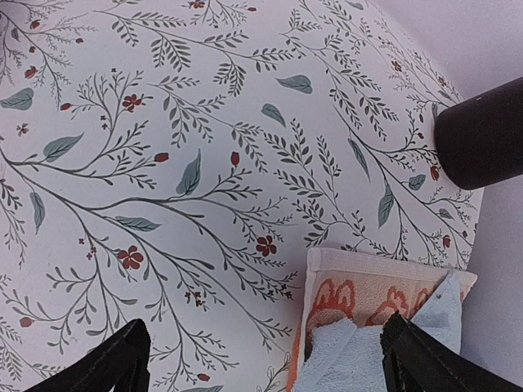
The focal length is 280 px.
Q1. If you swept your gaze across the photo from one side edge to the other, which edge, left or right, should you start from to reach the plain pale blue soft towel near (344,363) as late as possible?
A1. left

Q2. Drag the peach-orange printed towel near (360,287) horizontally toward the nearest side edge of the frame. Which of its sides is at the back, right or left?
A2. left

